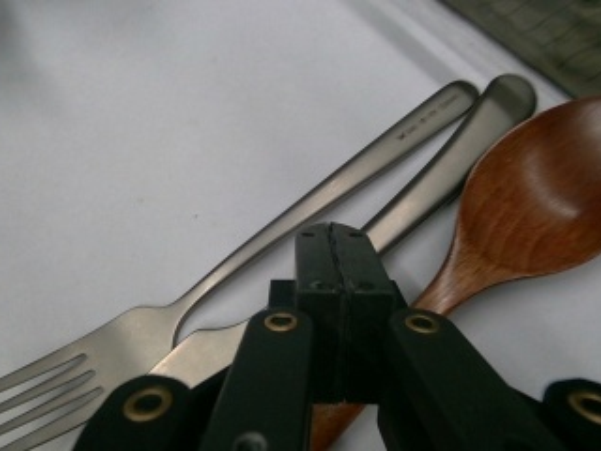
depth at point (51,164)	153 millimeters
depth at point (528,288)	119 millimeters
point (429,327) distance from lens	69 millimeters
